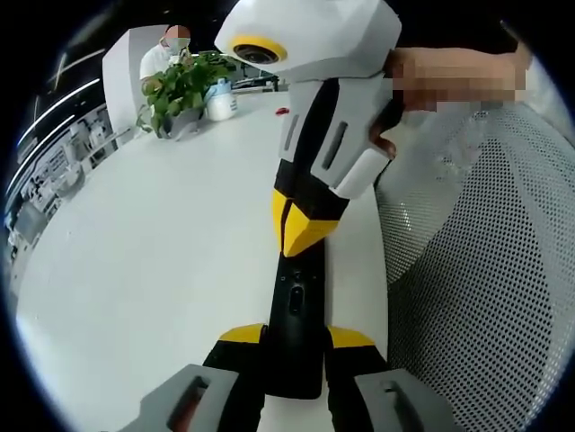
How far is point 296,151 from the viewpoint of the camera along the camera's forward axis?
0.127m

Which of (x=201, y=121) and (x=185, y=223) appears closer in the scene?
(x=185, y=223)

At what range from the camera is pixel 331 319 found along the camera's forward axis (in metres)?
0.140

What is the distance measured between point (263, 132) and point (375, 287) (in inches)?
16.27

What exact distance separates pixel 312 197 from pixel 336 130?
4.2cm

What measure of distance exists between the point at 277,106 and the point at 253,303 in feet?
2.402

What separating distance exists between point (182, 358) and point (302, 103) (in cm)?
22.3

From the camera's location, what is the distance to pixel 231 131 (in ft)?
1.448

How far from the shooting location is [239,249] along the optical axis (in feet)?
0.619

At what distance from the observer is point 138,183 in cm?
29.1

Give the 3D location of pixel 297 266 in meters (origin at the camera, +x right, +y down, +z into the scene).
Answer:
(0.001, 0.033, 0.156)

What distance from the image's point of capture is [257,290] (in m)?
0.160

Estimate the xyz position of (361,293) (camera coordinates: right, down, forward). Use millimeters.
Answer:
(58, 59, 154)

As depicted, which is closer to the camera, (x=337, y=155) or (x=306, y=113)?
(x=337, y=155)

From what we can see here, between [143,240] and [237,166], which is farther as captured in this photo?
[237,166]

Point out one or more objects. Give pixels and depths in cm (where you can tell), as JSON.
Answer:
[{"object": "white mesh chair", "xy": [485, 262]}, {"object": "big white table", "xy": [162, 242], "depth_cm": 19.2}, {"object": "person", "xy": [162, 56]}, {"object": "green plant", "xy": [180, 85], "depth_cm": 38.0}]

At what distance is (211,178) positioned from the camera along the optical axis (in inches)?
11.00

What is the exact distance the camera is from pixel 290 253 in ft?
0.497
